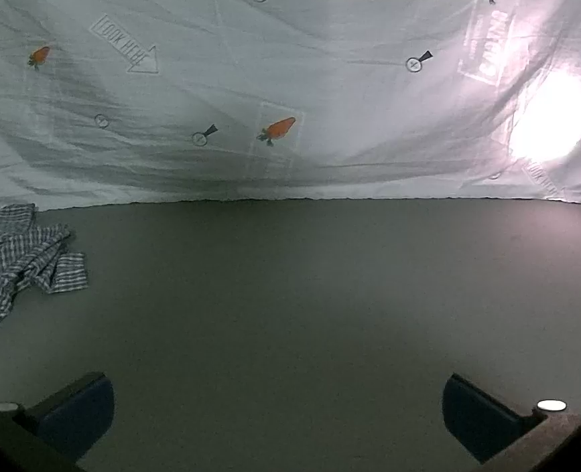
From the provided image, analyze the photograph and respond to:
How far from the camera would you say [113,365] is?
57.6cm

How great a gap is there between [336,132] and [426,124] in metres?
0.16

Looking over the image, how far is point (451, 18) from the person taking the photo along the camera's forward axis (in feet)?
2.44

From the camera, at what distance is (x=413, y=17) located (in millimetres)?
749

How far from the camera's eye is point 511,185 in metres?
0.90

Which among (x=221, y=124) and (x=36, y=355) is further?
(x=221, y=124)

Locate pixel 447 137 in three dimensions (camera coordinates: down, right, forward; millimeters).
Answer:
(-179, 287, 858)

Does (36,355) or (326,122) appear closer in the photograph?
(36,355)

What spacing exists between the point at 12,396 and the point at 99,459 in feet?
0.53

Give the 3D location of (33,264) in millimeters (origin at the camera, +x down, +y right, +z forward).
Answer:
(46, -418, 731)

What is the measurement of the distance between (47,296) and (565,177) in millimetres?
970

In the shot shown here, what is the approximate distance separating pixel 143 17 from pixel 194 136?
0.24m

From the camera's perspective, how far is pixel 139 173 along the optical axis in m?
0.91

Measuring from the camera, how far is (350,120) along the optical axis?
84.8cm

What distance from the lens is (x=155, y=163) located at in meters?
0.90

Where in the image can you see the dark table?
[313,294]

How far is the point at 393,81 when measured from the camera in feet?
2.65
